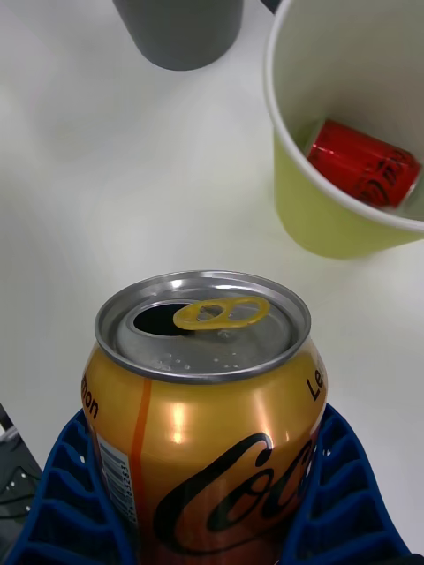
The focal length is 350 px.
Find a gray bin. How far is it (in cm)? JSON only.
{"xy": [178, 32], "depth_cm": 40.1}
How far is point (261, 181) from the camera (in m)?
0.443
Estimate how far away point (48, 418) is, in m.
0.425
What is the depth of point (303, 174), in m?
0.216
